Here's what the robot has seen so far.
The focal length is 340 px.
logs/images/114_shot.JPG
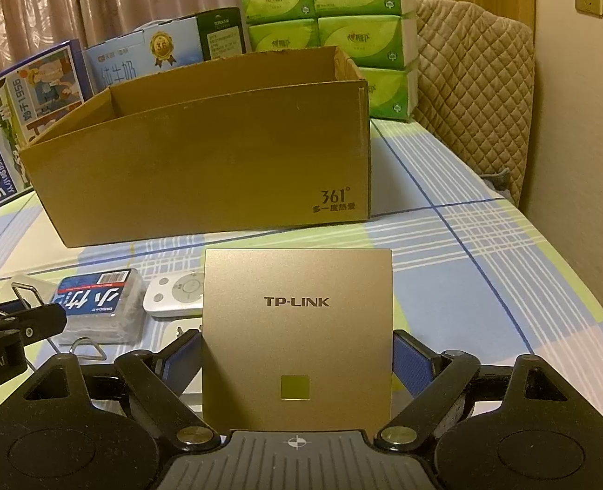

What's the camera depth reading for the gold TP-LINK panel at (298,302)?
13 cm.

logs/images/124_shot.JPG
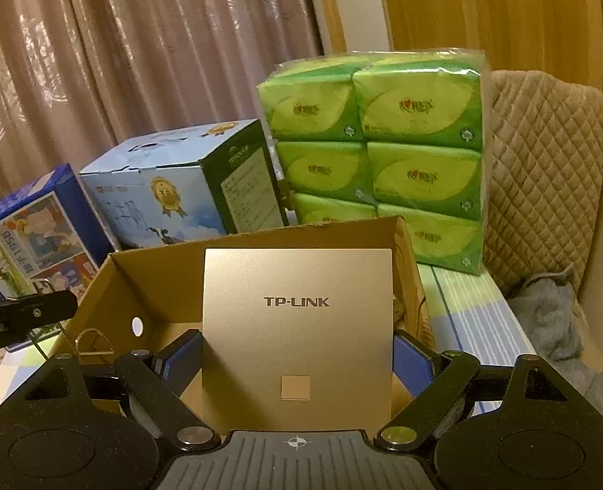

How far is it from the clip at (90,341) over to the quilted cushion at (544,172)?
73 cm.

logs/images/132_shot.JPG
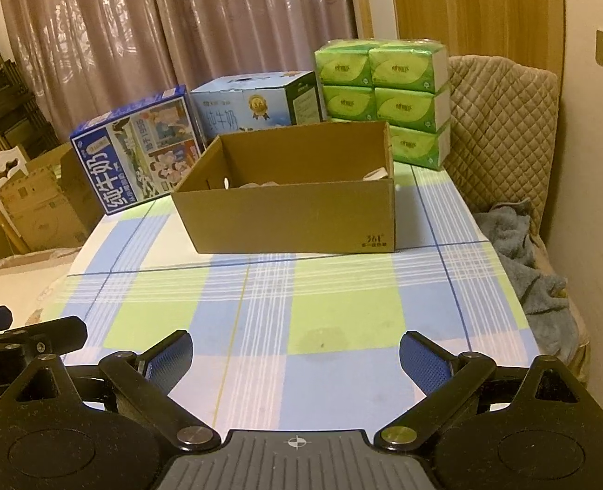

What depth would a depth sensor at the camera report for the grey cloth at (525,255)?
77 cm.

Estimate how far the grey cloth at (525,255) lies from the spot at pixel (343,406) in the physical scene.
71 cm.

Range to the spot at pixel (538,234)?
88 cm.

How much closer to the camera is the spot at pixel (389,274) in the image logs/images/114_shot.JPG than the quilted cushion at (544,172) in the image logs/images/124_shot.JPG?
37 cm.

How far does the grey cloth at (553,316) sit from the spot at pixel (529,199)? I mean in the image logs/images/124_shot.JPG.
24 cm.

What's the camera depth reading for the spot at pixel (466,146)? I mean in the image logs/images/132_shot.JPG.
78 cm.

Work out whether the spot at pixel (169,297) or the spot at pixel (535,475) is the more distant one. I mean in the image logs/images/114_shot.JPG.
The spot at pixel (169,297).

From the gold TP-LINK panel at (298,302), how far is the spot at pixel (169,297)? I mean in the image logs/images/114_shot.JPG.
14 cm.

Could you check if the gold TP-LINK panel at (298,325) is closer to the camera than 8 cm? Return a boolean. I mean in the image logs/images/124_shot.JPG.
False

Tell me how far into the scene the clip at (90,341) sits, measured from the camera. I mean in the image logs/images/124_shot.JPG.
31 cm.

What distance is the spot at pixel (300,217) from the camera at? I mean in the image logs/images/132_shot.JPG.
49 cm.

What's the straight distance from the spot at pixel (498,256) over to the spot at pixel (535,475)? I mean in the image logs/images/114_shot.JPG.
25 cm.

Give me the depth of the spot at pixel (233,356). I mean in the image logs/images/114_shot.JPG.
13 cm.

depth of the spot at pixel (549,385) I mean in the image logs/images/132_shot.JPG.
7 cm.

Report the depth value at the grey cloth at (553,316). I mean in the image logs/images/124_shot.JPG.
54 cm.

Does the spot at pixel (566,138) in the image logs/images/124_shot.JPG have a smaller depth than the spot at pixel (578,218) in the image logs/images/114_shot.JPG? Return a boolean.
True

